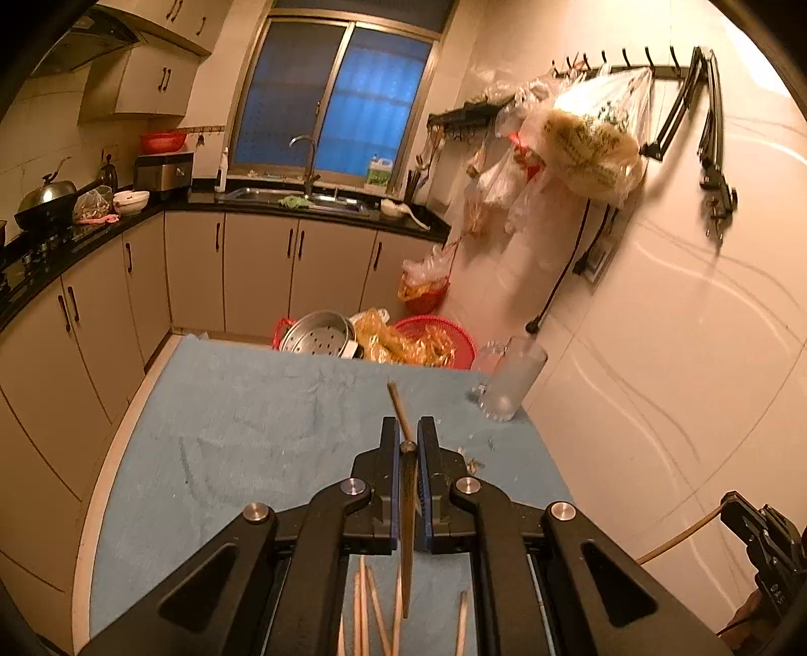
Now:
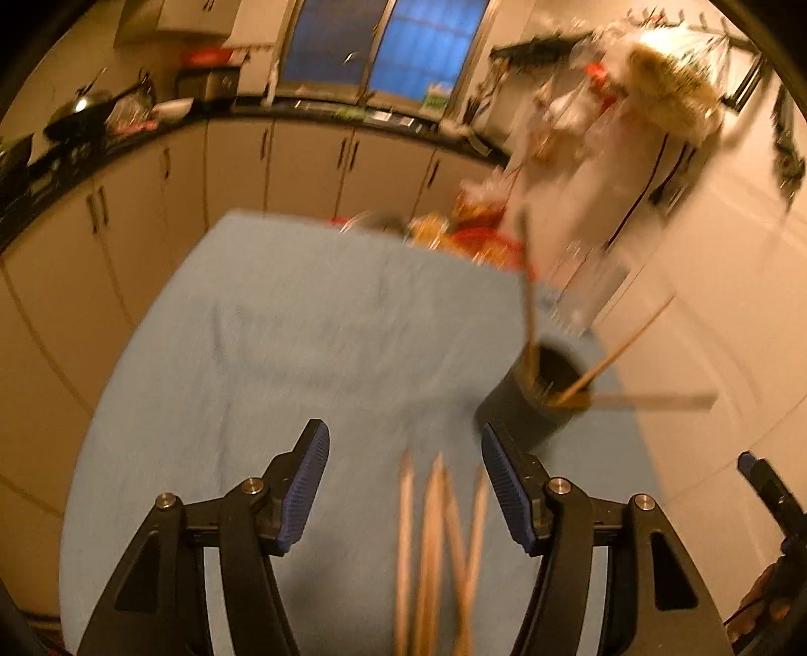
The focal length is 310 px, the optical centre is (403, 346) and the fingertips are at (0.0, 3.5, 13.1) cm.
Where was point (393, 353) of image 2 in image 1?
[325, 472]
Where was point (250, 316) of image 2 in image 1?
[210, 447]
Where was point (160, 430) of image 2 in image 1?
[155, 541]
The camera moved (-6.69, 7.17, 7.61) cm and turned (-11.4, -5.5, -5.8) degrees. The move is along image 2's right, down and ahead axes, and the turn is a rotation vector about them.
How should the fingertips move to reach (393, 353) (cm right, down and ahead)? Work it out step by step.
Same point in image 1: (325, 472)
Lens distortion: too large to triangulate
Depth ~ 33.8 cm
Right of the camera = (x - centre x) * depth / focal length = (393 - 403) * 33.8 / 310 = -1.1 cm
Down from the camera = (y - centre y) * depth / focal length = (353 - 346) * 33.8 / 310 = 0.8 cm
From the fingertips = (right, down, depth) - fingertips = (-1.1, 0.8, 33.8) - (0.0, 3.5, 13.1) = (-1.1, -2.7, 20.7) cm
Is that point where the fingertips would close? no
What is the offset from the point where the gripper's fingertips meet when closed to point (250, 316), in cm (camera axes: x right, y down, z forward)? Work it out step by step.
Same point in image 1: (210, 447)
Lens distortion: too large to triangulate
Depth ~ 31.2 cm
Right of the camera ~ -16.9 cm
Down from the camera ~ -3.4 cm
From the fingertips = (right, down, depth) - fingertips = (-16.9, -3.4, 31.2) - (0.0, 3.5, 13.1) = (-16.9, -6.9, 18.1) cm
Is that point where the fingertips would close? no
